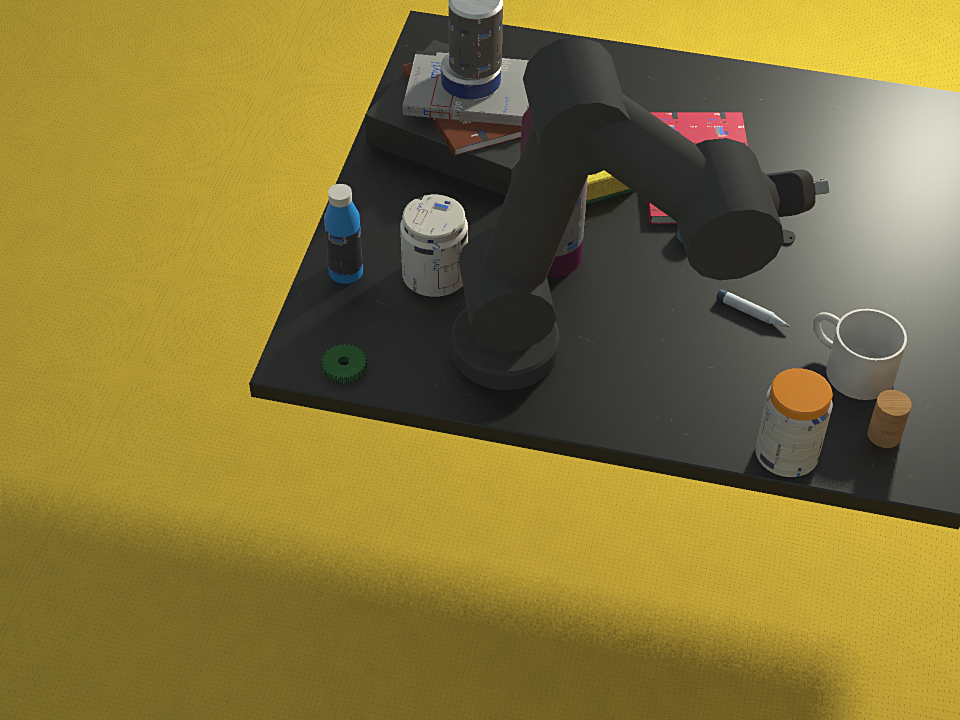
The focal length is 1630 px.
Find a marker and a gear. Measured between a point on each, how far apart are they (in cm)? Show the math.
Marker: pixel (749, 308), depth ≈ 212.9 cm
Gear: pixel (347, 370), depth ≈ 205.8 cm
Difference across the image ≈ 52.5 cm
Depth difference = 212.9 - 205.8 = 7.1 cm
Straight-line distance = sqrt(difference across the image^2 + depth difference^2) = sqrt(52.5^2 + 7.1^2) = 53.0 cm
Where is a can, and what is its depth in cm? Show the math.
Pixel: (475, 37)
Edge pixels: (449, 39), (501, 39)
Apparent span = 501 - 449 = 52 px
True span ≈ 7.1 cm
Depth = focal length * true span / apparent span = 1630 * 7.1 / 52 = 222.6 cm
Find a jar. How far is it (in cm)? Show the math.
Pixel: (433, 244)
Edge pixels: (434, 195), (434, 296)
Apparent span = 296 - 195 = 101 px
True span ≈ 13.3 cm
Depth = focal length * true span / apparent span = 1630 * 13.3 / 101 = 214.6 cm
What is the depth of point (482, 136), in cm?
226.7
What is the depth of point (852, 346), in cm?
209.4
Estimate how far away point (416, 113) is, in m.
2.291
